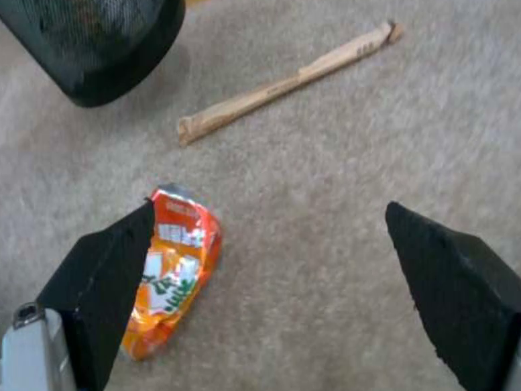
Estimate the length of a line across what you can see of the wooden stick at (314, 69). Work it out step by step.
Actual size ≈ 26.9 cm
Endpoints: (178, 134), (400, 29)
Apparent size = √((400 − 178)² + (134 − 29)²) = 246 px
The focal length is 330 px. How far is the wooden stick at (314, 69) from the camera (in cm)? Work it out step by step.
Depth = focal length × actual size ÷ apparent size = 330 × 26.9 ÷ 246 = 36.1 cm
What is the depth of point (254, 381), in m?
0.225
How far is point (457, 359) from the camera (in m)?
0.093
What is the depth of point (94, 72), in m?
0.378
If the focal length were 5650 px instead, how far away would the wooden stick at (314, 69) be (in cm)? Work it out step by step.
Depth = focal length × actual size ÷ apparent size = 5650 × 26.9 ÷ 246 = 617.8 cm
